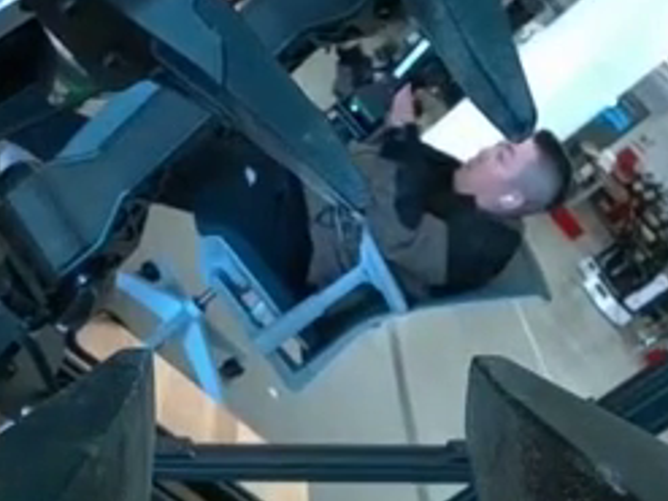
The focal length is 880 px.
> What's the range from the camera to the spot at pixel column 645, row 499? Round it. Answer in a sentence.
I'd say 0.07 m.
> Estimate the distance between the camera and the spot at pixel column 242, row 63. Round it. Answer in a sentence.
The spot at pixel column 242, row 63 sits about 0.16 m away.
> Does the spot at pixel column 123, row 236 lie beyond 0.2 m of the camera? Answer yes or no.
Yes
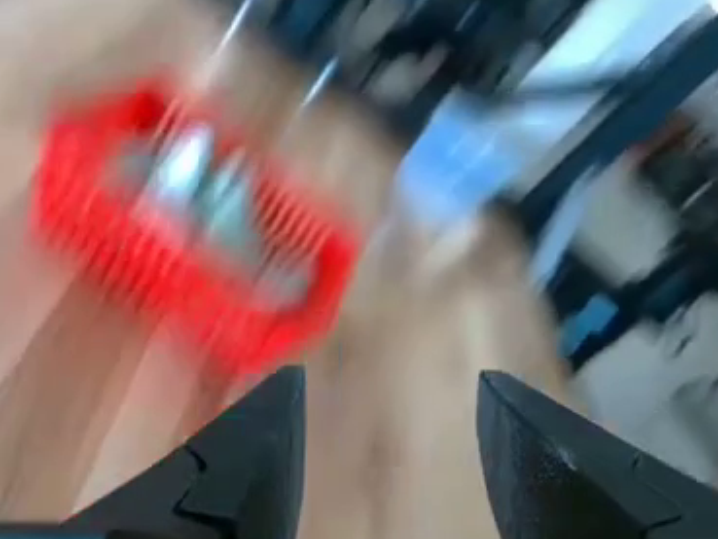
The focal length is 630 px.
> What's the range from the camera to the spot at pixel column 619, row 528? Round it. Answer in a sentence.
I'd say 0.06 m.
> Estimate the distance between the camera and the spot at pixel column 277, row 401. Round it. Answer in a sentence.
The spot at pixel column 277, row 401 sits about 0.09 m away.
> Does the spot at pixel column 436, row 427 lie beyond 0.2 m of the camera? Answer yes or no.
Yes
